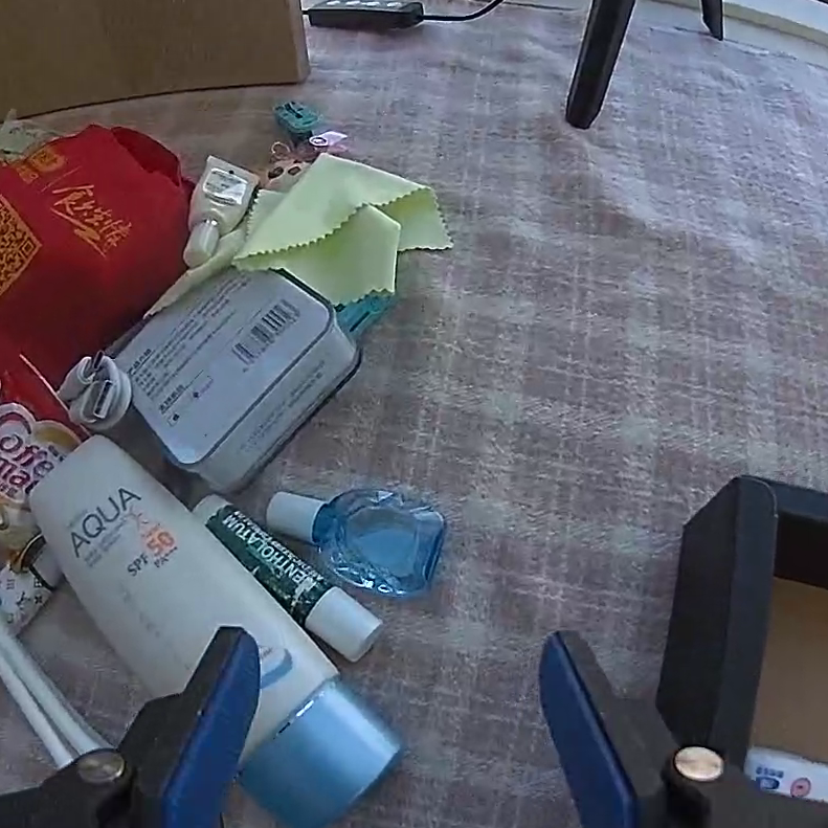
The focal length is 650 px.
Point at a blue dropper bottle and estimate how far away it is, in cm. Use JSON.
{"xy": [381, 538], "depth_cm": 19.3}
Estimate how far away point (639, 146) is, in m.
0.261
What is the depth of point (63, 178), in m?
0.209
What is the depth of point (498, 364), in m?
0.226
